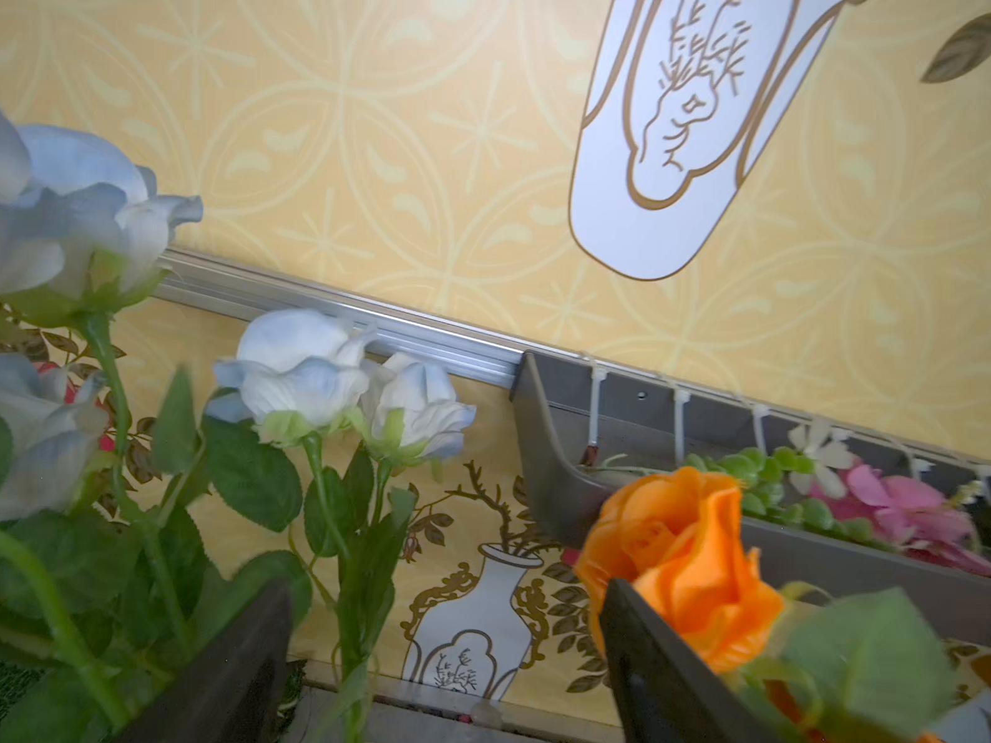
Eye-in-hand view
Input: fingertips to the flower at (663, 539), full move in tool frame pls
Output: 7.9 cm right, 3.0 cm down and 4.3 cm forward.
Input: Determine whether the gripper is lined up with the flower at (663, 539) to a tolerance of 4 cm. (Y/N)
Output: N.
